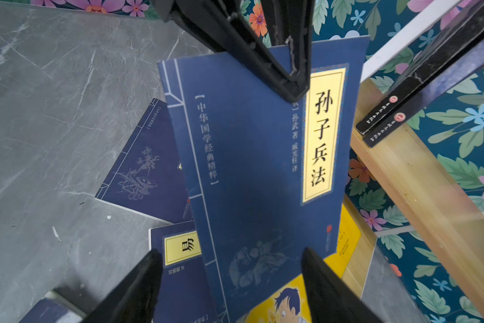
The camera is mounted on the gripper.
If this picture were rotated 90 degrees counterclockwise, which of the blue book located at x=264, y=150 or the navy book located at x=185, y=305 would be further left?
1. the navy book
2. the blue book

2

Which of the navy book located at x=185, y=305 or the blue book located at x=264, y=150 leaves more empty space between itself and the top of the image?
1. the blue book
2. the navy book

2

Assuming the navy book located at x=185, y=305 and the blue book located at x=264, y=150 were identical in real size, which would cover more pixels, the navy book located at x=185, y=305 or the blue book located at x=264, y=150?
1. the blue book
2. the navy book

1

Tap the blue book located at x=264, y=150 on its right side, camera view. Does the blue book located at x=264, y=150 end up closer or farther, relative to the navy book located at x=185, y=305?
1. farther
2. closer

2

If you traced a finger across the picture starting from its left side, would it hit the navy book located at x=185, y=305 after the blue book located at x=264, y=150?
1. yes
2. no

2

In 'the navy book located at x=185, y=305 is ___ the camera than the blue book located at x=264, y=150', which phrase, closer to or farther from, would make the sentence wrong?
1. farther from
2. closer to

2

